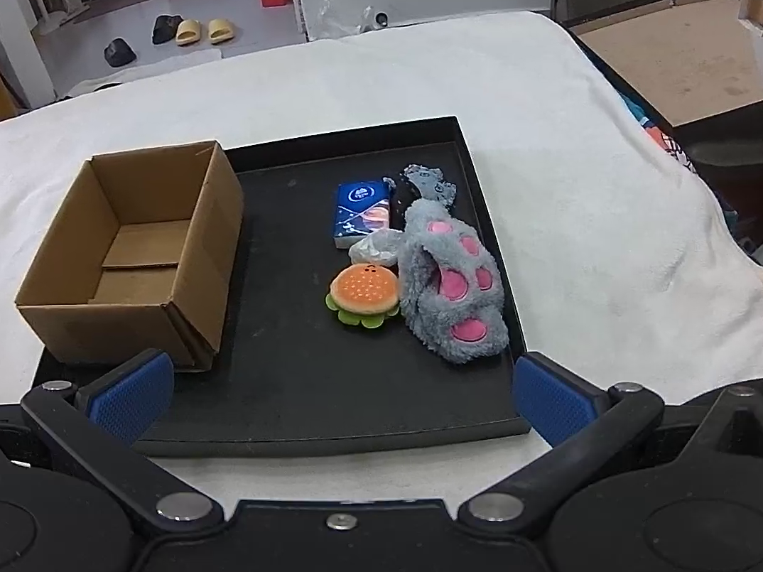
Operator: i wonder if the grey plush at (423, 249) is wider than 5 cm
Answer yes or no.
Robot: Yes
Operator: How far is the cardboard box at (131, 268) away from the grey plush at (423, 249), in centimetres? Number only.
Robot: 29.4
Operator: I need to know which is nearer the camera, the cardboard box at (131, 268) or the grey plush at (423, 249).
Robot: grey plush
